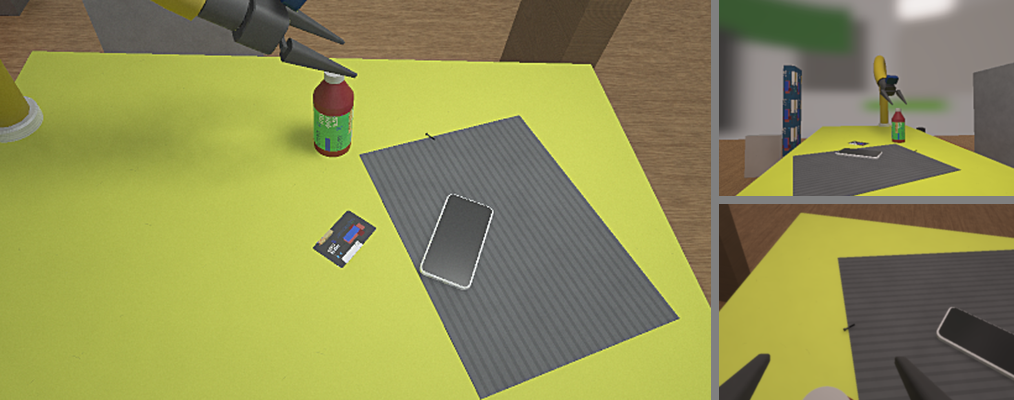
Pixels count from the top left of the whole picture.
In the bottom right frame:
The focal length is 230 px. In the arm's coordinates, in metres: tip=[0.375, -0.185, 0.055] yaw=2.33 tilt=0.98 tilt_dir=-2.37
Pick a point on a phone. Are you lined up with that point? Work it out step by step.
Phone: at (988, 345)
Going straight down, the gripper lands at: (833, 396)
Error right in the image: about 0.211 m
Error up in the image: about 0.114 m
Image right, in the arm's axes = (cos(yaw), sin(yaw)) = (cos(2.33), sin(2.33)) = (-0.688, 0.725)
Image up, in the arm's axes = (-sin(yaw), cos(yaw)) = (-0.725, -0.688)
Move = error right * image right + error up * image up = 0.211 * (-0.688, 0.725) + 0.114 * (-0.725, -0.688) = (-0.228, 0.075) m
Target = tip + move = (0.375, -0.185) + (-0.228, 0.075) = (0.147, -0.110) m
Distance to move = sqrt((-0.228)^2 + 0.075^2) = 0.240 m
Lined up (within 0.02 m)? 0.240 >= 0.02, so no
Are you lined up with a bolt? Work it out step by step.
Bolt: at (849, 327)
Going straight down, the gripper lands at: (833, 396)
Error right in the image: about 0.019 m
Error up in the image: about 0.145 m
Image right, in the arm's axes = (cos(yaw), sin(yaw)) = (cos(2.33), sin(2.33)) = (-0.688, 0.725)
Image up, in the arm's axes = (-sin(yaw), cos(yaw)) = (-0.725, -0.688)
Move = error right * image right + error up * image up = 0.019 * (-0.688, 0.725) + 0.145 * (-0.725, -0.688) = (-0.118, -0.086) m
Target = tip + move = (0.375, -0.185) + (-0.118, -0.086) = (0.257, -0.271) m
Distance to move = sqrt((-0.118)^2 + (-0.086)^2) = 0.146 m
Lined up (within 0.02 m)? 0.146 >= 0.02, so no
